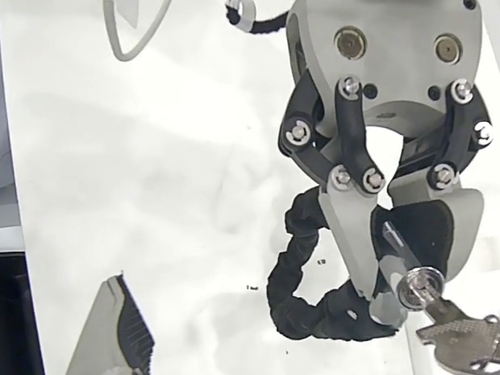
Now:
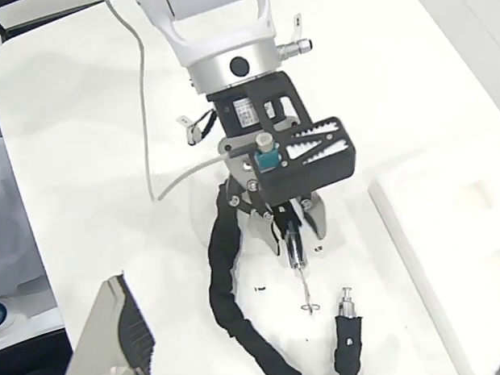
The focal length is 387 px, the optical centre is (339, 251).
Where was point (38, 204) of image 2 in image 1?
[25, 127]
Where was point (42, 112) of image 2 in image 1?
[52, 19]
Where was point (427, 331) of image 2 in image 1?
[404, 370]
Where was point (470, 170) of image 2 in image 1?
[490, 225]
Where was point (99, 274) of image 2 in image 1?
[81, 227]
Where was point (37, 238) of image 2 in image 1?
[16, 166]
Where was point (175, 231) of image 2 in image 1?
[176, 202]
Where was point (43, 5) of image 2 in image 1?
out of view
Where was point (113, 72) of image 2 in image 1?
out of view
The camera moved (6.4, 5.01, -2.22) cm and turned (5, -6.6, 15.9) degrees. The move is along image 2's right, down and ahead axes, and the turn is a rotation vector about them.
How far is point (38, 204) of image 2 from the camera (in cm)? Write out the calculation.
In image 1: (25, 127)
Lens distortion: too large to triangulate
Depth by eye ≈ 44.8 cm
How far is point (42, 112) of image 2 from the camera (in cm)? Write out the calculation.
In image 1: (52, 19)
Lens distortion: too large to triangulate
Depth by eye ≈ 47.7 cm
